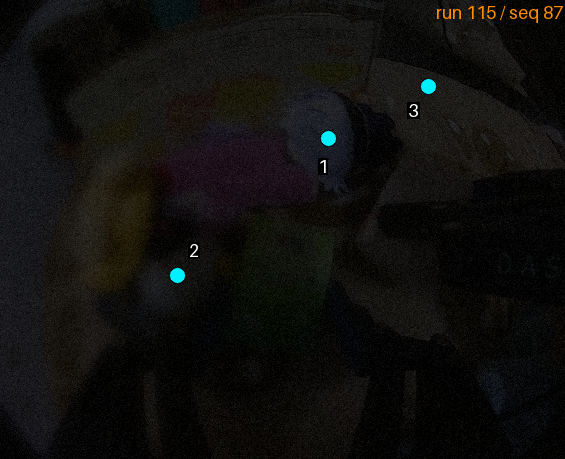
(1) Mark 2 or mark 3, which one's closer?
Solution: Mark 2
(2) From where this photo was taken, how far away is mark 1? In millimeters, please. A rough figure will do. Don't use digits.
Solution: One hundred thirty millimetres
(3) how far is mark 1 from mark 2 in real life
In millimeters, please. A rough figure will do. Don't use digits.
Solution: One hundred twenty-six millimetres
